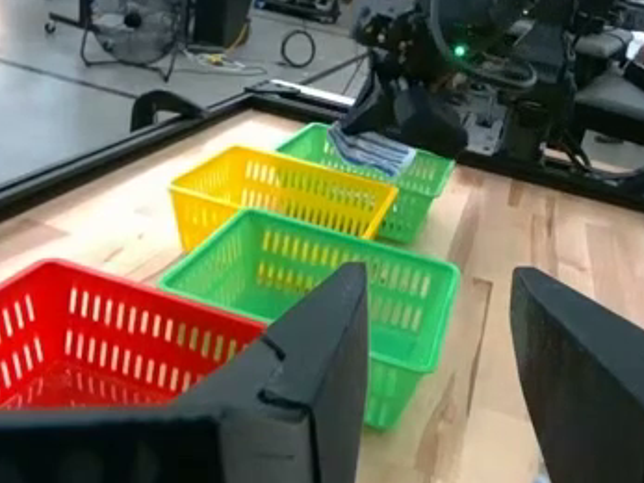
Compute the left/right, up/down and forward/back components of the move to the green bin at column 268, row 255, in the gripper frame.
left by 9.9 centimetres, then down by 13.7 centimetres, then forward by 28.9 centimetres
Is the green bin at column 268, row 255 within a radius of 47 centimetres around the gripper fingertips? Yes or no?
yes
